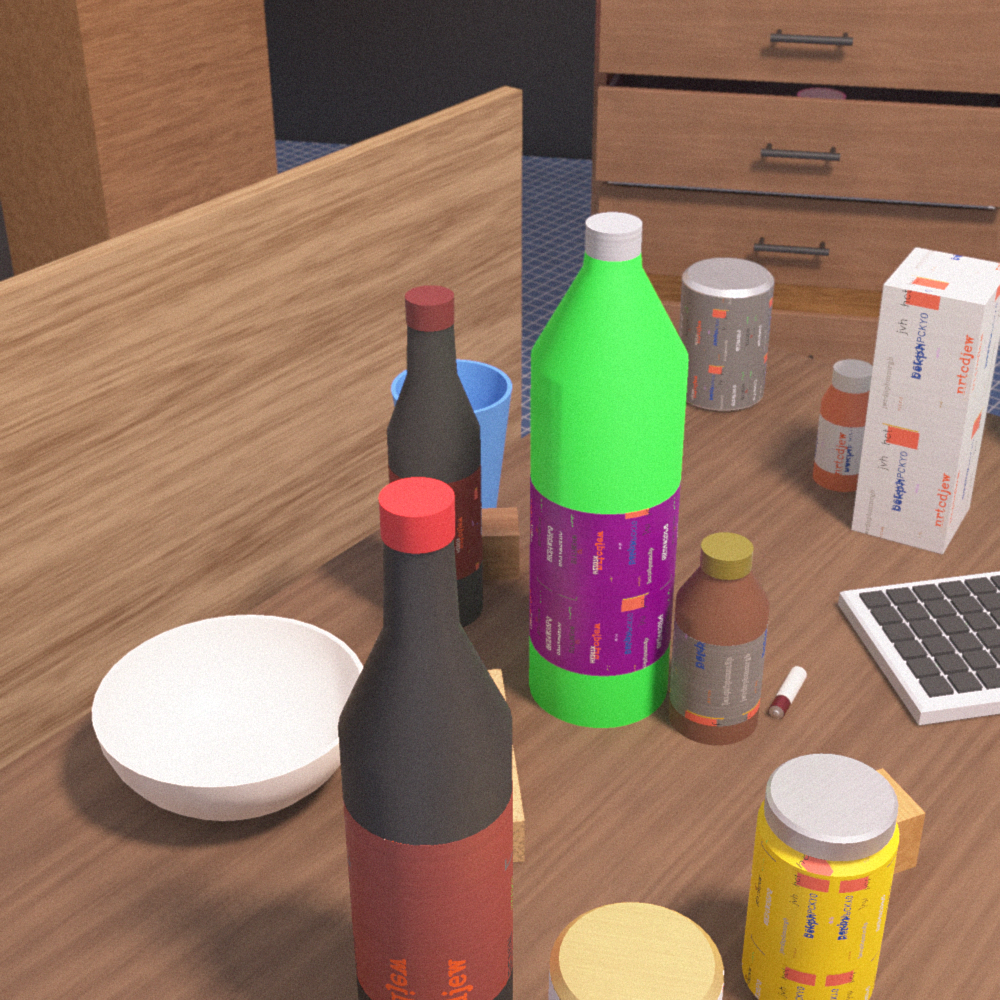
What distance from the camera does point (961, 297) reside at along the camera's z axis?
103.7cm

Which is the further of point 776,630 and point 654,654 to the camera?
point 776,630

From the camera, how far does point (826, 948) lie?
0.74 metres

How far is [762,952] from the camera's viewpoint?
0.77 m

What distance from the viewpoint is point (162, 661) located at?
3.150 ft

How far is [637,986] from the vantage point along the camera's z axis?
2.162 ft

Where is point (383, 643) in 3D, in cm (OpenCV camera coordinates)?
(-4.8, 5.9, 65.6)

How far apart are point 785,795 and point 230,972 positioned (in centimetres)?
29.8

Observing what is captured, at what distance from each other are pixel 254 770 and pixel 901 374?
508mm

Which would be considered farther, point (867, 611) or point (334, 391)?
point (334, 391)

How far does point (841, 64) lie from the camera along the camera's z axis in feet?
6.90

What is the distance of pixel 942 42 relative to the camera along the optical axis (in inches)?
81.24

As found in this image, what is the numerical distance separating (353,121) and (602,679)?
3053 mm

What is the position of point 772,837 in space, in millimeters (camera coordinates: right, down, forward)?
(127, 157, 738)

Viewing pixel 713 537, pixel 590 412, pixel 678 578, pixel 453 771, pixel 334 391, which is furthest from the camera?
pixel 334 391

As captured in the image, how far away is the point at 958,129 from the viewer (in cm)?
211.2

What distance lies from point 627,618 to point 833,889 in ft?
0.80
